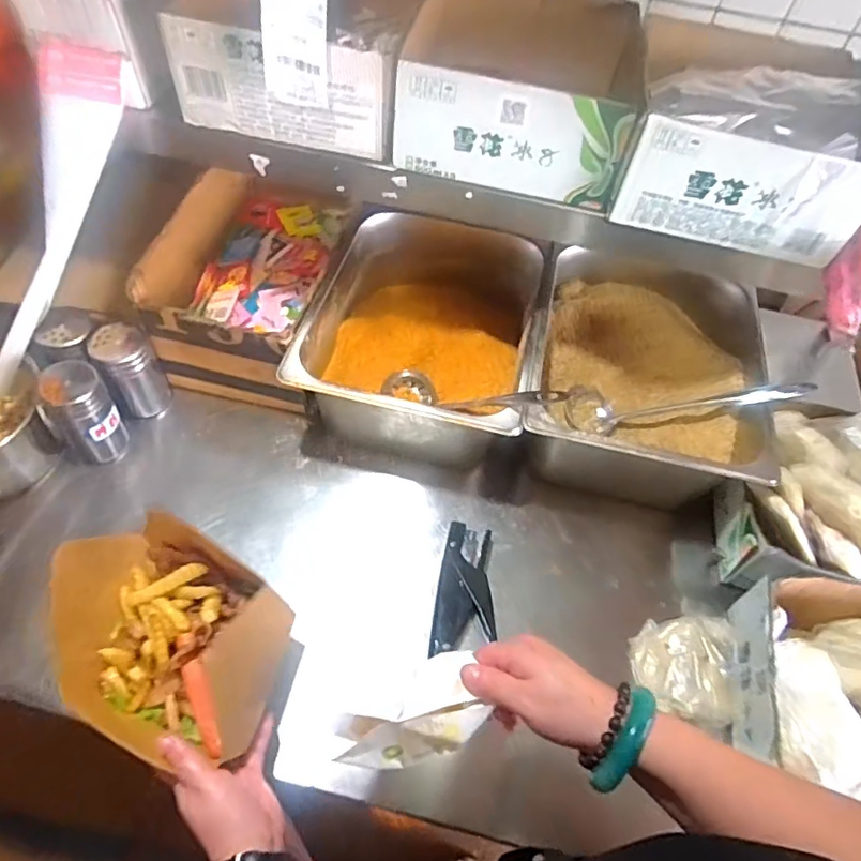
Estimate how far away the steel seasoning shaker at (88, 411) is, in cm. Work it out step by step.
Edge pixels: (54, 363), (106, 464)
Actual size: about 13.1 cm
Apparent size = sqrt((106 - 54)^2 + (464 - 363)^2) = 114 px
Focal length: about 600 px
Depth = focal length * actual size / apparent size = 600 * 13.1 / 114 = 68.9 cm
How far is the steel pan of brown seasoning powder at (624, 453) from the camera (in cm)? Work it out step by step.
Edge pixels: (646, 261), (648, 506)
Actual size: about 31.0 cm
Apparent size = sqrt((648 - 646)^2 + (506 - 261)^2) = 245 px
Depth = focal length * actual size / apparent size = 600 * 31.0 / 245 = 75.9 cm
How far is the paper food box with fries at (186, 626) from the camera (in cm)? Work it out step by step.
Edge pixels: (165, 511), (165, 772)
Actual size: about 23.7 cm
Apparent size = 772 - 511 = 261 px
Depth = focal length * actual size / apparent size = 600 * 23.7 / 261 = 54.5 cm
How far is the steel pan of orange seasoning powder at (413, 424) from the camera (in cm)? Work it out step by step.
Edge pixels: (303, 313), (536, 363)
Actual size: about 30.1 cm
Apparent size = sqrt((536 - 303)^2 + (363 - 313)^2) = 238 px
Depth = focal length * actual size / apparent size = 600 * 30.1 / 238 = 75.9 cm
